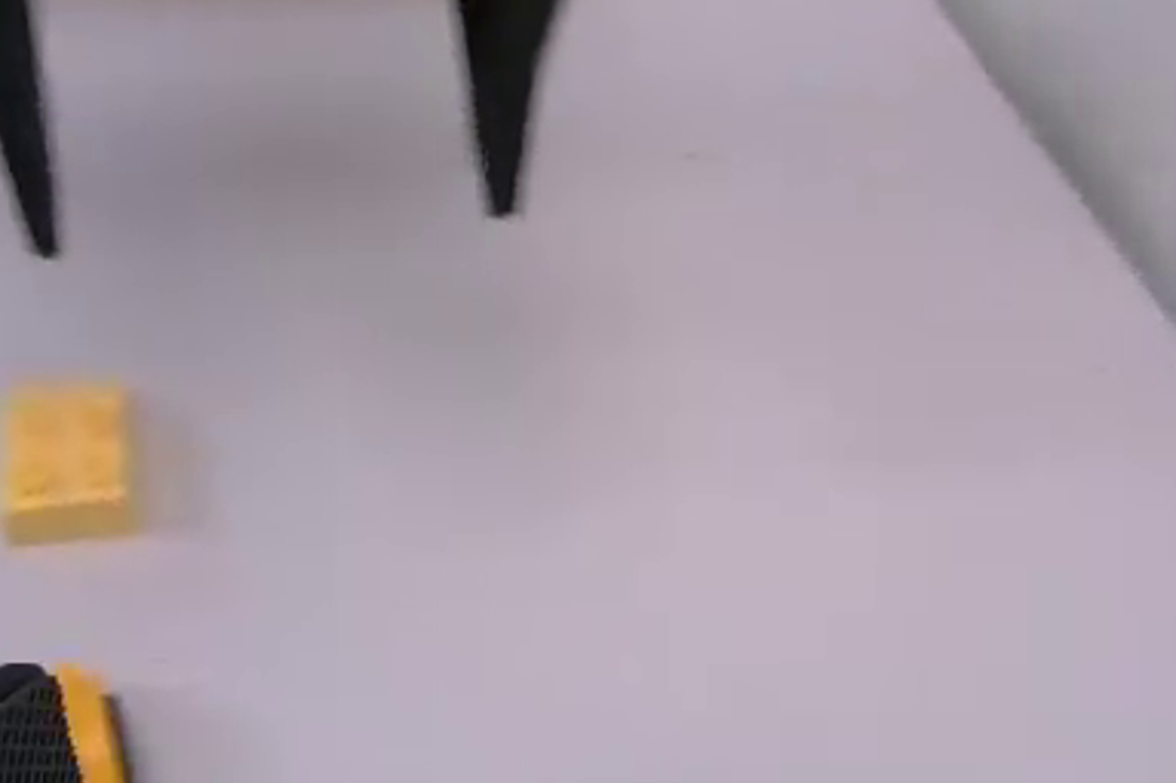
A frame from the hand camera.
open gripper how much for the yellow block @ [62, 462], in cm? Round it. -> Roughly 3 cm.
